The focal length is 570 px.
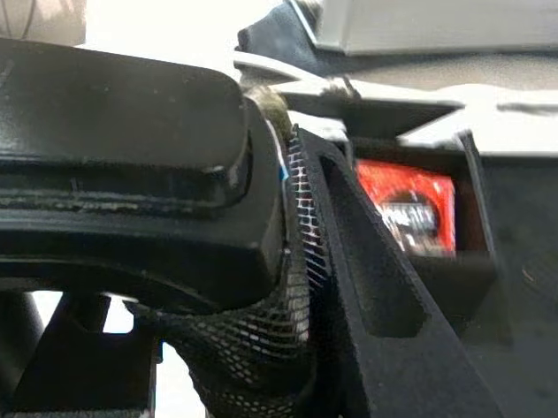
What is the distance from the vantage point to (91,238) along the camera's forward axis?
0.06 m

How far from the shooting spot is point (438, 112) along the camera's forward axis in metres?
0.41

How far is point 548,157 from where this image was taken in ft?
1.69

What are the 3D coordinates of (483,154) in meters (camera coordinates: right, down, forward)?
(0.162, -0.045, 0.493)

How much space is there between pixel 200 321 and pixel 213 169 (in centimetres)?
2.0

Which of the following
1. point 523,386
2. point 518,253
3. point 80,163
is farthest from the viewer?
point 518,253

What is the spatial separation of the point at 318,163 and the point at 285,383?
0.04m

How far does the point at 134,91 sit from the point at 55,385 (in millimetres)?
41

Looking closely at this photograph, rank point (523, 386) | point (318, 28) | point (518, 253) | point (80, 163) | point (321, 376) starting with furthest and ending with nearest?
point (318, 28) → point (518, 253) → point (523, 386) → point (321, 376) → point (80, 163)

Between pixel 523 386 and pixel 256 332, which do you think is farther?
pixel 523 386

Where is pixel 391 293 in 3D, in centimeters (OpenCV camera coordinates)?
(1.6, 1.2, 8.7)

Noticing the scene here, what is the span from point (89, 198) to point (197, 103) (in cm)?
2.2

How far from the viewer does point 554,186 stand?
0.49 meters

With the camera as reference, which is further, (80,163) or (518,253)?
(518,253)

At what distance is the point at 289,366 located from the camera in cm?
7.9

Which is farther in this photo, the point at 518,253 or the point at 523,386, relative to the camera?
the point at 518,253

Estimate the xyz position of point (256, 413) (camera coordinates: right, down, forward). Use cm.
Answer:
(-0.3, 2.9, 8.3)

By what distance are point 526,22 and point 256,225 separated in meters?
0.62

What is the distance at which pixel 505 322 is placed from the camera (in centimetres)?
40.1

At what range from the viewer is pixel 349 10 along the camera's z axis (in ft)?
1.75

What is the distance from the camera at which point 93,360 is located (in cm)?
7.8

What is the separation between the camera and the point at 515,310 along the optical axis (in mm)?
407

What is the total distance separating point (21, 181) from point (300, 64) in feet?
1.73
